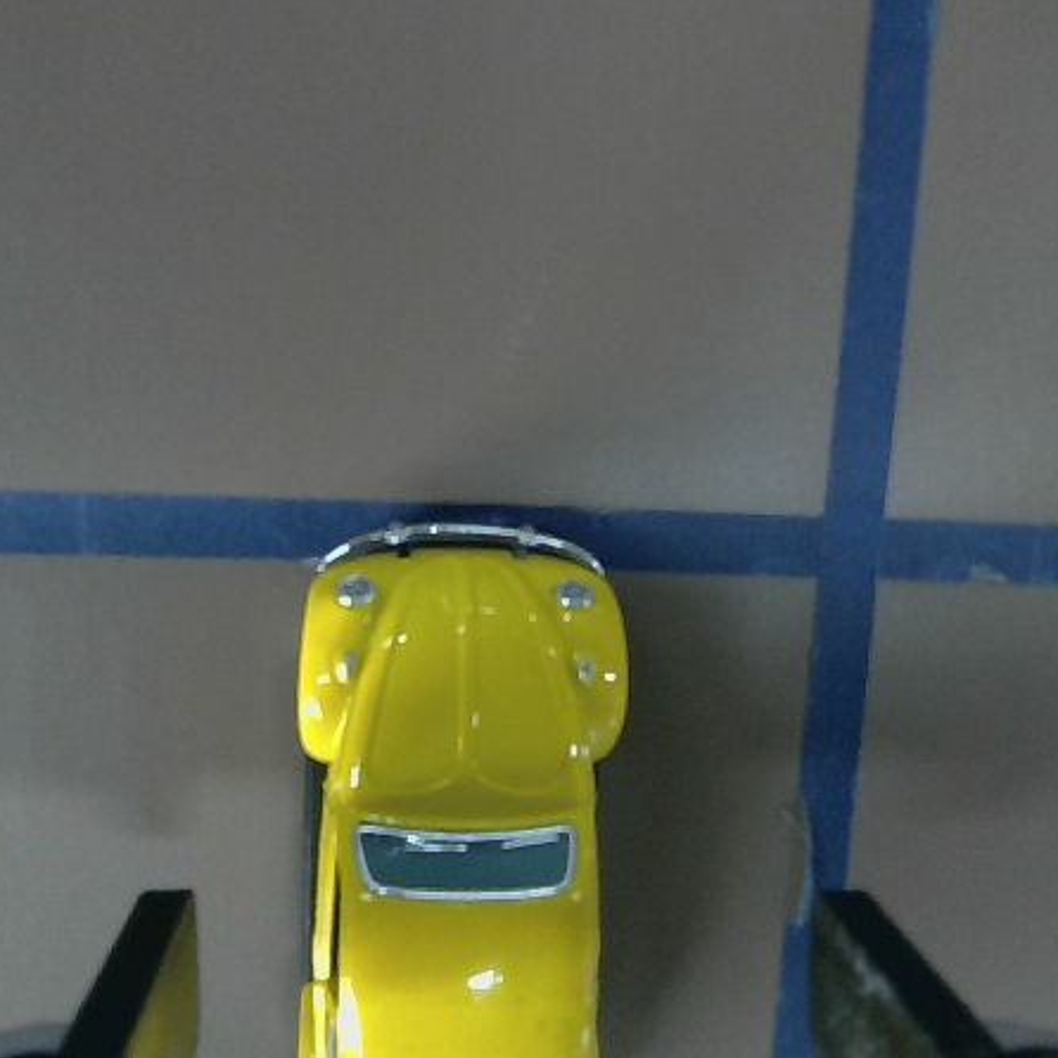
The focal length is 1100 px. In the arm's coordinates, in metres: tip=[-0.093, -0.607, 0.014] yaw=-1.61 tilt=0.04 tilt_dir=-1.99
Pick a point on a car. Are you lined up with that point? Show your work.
Car: pixel (456, 814)
Spot straight below the gripper: (497, 925)
Gap right in the picture ~ -0.007 m
Gap up in the picture ~ 0.020 m
Picture right, in the arm's axes = (cos(yaw), sin(yaw)) = (cos(-1.61), sin(-1.61)) = (-0.039, -0.999)
Picture up, in the arm's axes = (-sin(yaw), cos(yaw)) = (0.999, -0.039)
Move = gap right * picture right + gap up * picture up = -0.007 * (-0.039, -0.999) + 0.020 * (0.999, -0.039) = (0.020, 0.006) m
New position = tip + move = (-0.093, -0.607) + (0.020, 0.006) = (-0.073, -0.601) m
Length of the move = sqrt(0.020**2 + 0.006**2) = 0.021 m
Lined up (within 0.02 m)? 0.021 >= 0.02, so no
